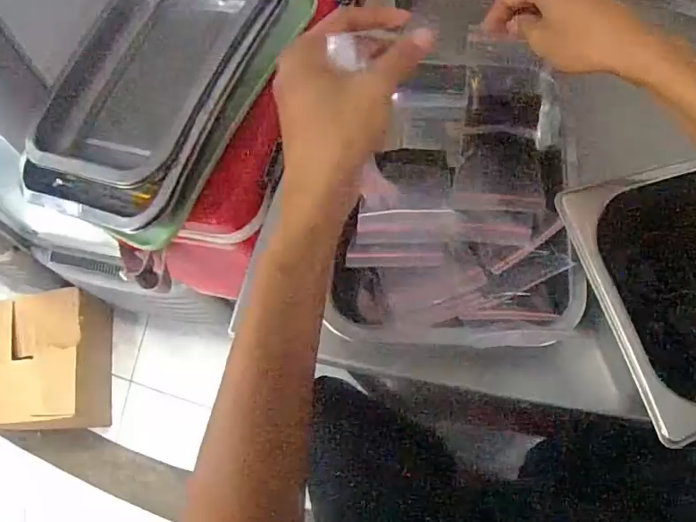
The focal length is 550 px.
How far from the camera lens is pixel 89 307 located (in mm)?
1336

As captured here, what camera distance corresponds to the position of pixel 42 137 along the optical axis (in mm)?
478

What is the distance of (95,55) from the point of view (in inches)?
19.55

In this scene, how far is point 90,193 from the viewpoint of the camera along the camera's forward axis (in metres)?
0.472

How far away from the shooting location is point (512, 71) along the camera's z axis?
411mm

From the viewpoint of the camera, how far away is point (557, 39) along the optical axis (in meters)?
0.299
